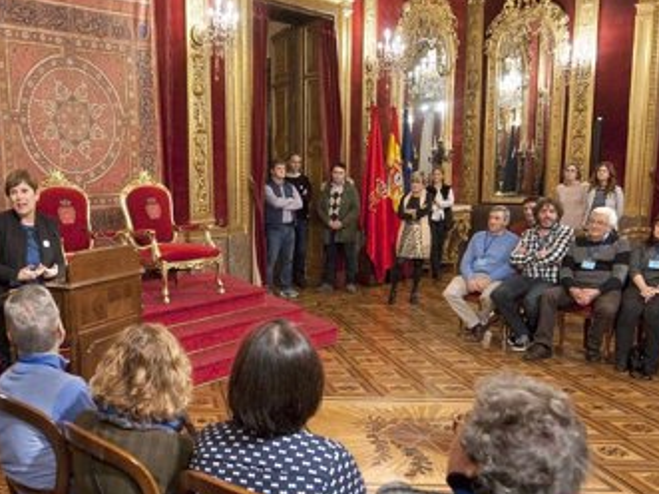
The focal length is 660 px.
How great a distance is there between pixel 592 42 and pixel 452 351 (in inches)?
215

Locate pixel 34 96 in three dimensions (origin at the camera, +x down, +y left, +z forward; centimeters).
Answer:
(-123, 240, 509)

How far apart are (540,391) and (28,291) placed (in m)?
1.54

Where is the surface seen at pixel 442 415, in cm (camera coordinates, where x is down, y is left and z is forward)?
(103, -66, 412)

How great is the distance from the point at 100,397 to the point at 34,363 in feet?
1.51

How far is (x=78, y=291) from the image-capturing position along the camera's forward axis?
11.5 feet

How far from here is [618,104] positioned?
29.7 feet

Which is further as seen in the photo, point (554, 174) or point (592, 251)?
point (554, 174)

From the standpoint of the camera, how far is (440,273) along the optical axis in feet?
30.7

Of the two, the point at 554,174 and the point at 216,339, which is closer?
the point at 216,339

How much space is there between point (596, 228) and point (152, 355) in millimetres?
4591

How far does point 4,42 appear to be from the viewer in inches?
192

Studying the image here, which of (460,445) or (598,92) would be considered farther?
(598,92)

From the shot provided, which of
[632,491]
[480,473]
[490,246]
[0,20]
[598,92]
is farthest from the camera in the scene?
[598,92]

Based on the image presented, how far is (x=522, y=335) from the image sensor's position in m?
5.60

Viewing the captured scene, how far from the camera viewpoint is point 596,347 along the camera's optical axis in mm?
5388

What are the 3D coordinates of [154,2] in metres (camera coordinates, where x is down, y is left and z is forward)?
(-2.26, 1.64, 6.01)

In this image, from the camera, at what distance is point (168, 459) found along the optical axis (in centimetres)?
154

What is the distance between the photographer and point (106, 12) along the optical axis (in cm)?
560

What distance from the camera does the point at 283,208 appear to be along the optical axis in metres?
7.16

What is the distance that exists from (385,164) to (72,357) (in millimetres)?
5667

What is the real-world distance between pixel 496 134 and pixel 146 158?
18.9ft

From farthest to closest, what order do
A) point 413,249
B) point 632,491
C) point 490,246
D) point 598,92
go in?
point 598,92, point 413,249, point 490,246, point 632,491
